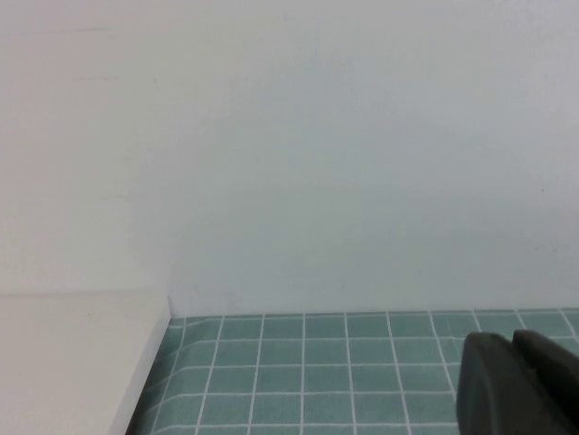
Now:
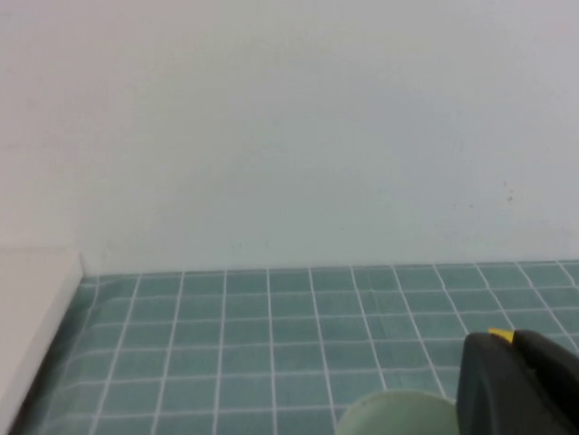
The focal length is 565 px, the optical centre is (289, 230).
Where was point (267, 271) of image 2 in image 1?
[344, 315]
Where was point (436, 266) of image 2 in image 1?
[518, 312]
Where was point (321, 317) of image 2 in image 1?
[401, 364]
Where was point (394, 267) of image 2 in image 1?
[474, 312]
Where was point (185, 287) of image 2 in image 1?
[266, 330]
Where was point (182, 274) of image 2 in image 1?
[263, 317]
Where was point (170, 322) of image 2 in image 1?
[253, 367]
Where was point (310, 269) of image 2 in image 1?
[387, 313]
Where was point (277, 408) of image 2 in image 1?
out of view
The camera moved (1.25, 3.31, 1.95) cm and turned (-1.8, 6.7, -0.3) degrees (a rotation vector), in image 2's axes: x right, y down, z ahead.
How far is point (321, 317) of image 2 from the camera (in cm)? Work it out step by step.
Same point in image 1: (401, 364)
Lens distortion: small
Corrected for the turn = (401, 364) rotated by (1.8, -6.7, 0.3) degrees = (332, 344)
Shift in y = 344 − 317 = 27 px
Pixels from centre = 344 − 230 = 114 px
Depth = (focal length × move down − pixels from centre × move ahead) / shift = (565 × 3.31 − 114 × 1.95) / 27 = (1870.15 − 222.3) / 27 = 1647.85 / 27 = 61.0 cm
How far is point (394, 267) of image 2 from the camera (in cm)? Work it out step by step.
Same point in image 1: (474, 312)
Lens distortion: small
Corrected for the turn = (474, 312) rotated by (1.8, -6.7, 0.3) degrees = (402, 292)
Shift in y = 292 − 267 = 25 px
Pixels from centre = 292 − 230 = 62 px
Depth = (focal length × move down − pixels from centre × move ahead) / shift = (565 × 3.31 − 62 × 1.95) / 25 = (1870.15 − 120.9) / 25 = 1749.25 / 25 = 70.0 cm
